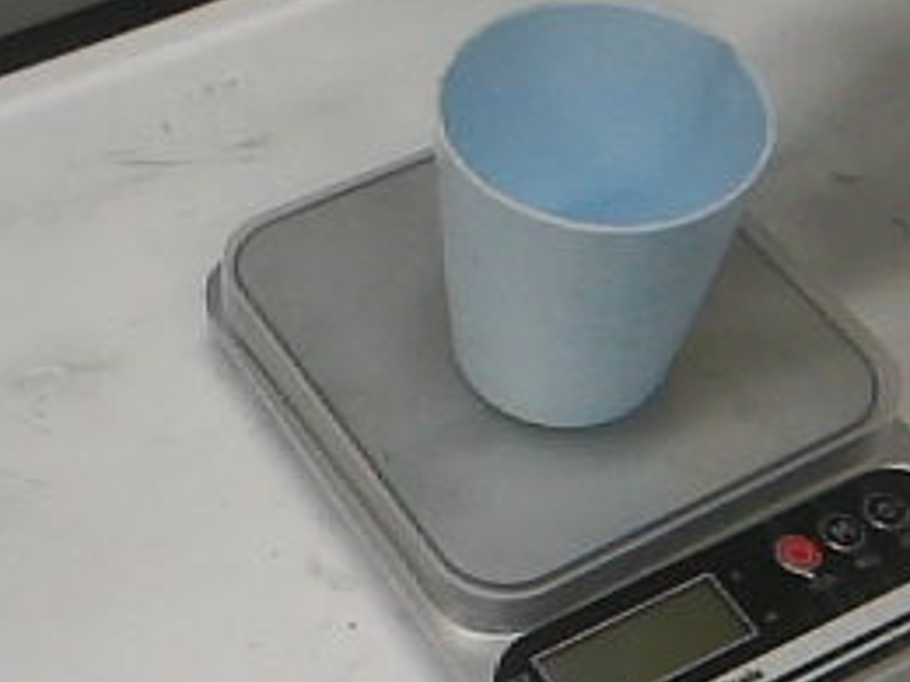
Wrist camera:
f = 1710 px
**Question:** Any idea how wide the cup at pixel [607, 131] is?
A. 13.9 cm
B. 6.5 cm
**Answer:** B.

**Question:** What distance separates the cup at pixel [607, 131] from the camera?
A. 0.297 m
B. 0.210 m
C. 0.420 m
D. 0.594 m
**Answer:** C.

